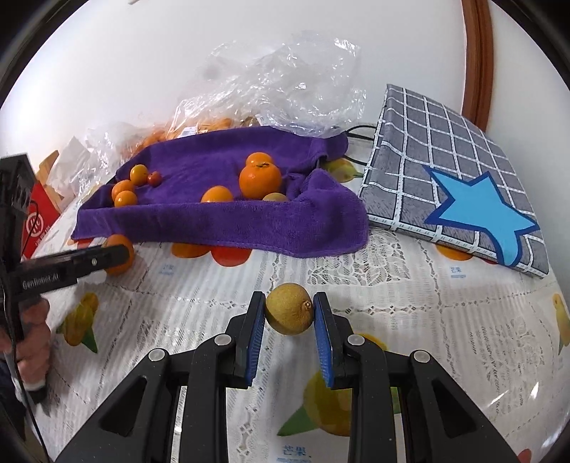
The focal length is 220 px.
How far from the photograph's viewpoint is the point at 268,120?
319 millimetres

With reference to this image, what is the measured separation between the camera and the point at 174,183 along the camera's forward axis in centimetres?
27.0

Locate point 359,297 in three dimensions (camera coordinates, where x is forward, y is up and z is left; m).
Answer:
(0.141, -0.037, -0.047)

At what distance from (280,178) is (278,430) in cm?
20.4

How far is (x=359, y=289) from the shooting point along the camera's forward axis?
0.145m

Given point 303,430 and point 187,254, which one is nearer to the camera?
point 303,430

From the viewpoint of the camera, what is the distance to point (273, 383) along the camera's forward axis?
0.349 ft

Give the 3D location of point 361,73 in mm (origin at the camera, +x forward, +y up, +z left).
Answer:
(355, 370, -157)

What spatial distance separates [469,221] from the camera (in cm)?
14.9

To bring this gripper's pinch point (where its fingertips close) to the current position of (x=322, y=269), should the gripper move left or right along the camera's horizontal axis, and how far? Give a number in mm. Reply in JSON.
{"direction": "right", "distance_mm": 23}

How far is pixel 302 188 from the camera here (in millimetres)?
203

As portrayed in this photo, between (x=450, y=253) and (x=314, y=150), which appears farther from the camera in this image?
(x=314, y=150)

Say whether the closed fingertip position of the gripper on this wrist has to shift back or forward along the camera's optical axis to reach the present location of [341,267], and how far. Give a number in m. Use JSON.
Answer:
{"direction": "forward", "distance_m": 0.031}

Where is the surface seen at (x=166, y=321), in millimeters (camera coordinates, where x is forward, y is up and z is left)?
(137, -58, 91)

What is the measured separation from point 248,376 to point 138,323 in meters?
0.128

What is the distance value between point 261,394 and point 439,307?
0.131m

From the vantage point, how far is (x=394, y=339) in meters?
0.117

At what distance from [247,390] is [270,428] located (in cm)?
2.7

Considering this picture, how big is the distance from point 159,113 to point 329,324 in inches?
25.49

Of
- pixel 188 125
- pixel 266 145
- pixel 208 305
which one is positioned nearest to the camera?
pixel 208 305

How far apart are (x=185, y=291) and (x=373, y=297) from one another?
14.0 cm

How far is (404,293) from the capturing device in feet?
0.452

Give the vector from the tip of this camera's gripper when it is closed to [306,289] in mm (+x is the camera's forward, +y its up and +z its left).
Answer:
(21, 4, -11)

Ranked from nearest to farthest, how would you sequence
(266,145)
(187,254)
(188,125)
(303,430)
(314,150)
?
(303,430)
(187,254)
(314,150)
(266,145)
(188,125)

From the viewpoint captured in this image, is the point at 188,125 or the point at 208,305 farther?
the point at 188,125

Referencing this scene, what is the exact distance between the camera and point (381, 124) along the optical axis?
27.9 cm

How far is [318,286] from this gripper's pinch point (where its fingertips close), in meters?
0.029
